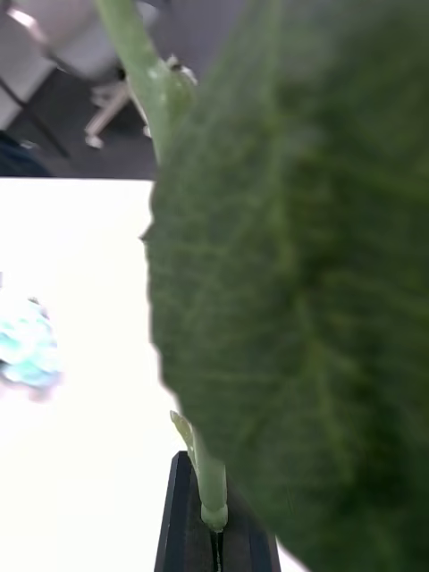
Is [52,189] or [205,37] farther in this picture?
[205,37]

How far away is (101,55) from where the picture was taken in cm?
155.2

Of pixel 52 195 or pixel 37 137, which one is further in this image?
pixel 37 137

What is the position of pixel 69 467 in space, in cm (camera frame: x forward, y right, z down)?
(37.5, -15.2, 19.5)

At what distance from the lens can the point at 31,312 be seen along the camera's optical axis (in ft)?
1.60

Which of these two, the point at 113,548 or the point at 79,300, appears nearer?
the point at 113,548

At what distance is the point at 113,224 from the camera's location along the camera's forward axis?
52.9 centimetres

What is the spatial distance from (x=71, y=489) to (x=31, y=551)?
0.213 ft

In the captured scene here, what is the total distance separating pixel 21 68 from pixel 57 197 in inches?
106.52

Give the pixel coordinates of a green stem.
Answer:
(211, 483)

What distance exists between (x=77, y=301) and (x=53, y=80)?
2840 millimetres

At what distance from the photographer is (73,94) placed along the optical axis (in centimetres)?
240.8

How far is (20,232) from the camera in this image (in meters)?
0.60

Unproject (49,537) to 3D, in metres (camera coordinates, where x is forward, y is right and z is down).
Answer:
(0.348, -0.161, 0.251)

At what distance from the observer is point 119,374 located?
15.99 inches

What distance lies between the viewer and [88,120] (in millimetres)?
2170

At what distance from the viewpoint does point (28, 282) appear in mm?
537

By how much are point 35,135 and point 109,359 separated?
94.88 inches
